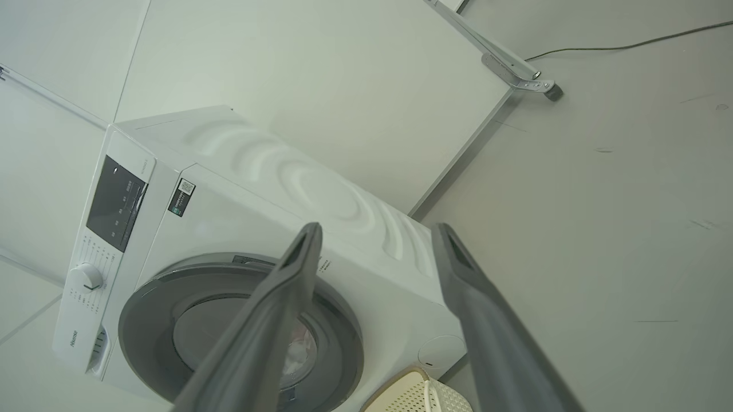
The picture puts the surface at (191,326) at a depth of 0.580 meters.
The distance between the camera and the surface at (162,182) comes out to 0.430 meters.
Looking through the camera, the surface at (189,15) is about 0.811 meters away.
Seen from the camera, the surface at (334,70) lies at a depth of 0.918 meters.
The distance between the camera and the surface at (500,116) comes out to 1.135 meters.
